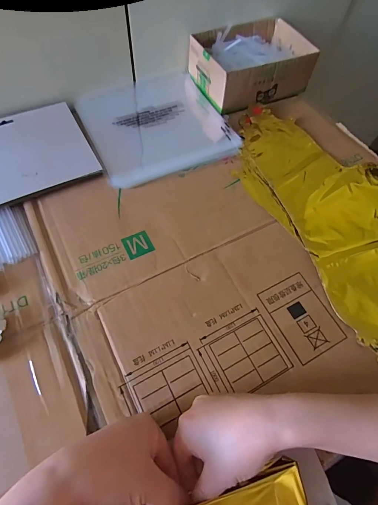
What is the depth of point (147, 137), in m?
0.477
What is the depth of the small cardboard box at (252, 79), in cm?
52.5
